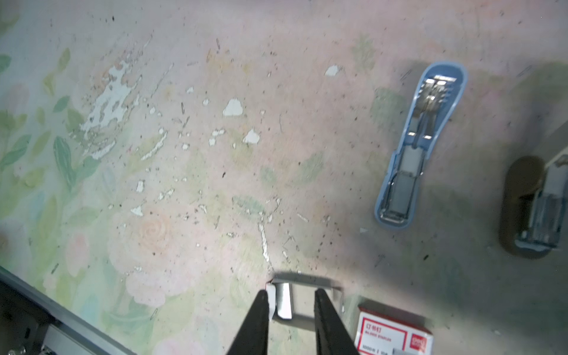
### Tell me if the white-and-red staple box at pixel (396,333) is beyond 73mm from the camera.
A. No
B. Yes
B. Yes

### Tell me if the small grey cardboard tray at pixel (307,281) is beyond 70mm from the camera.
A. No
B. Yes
B. Yes

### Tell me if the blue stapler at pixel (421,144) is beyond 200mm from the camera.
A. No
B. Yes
A. No

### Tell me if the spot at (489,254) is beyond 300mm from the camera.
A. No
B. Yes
A. No

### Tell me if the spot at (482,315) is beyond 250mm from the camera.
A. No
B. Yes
A. No

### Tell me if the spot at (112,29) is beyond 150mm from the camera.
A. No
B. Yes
B. Yes

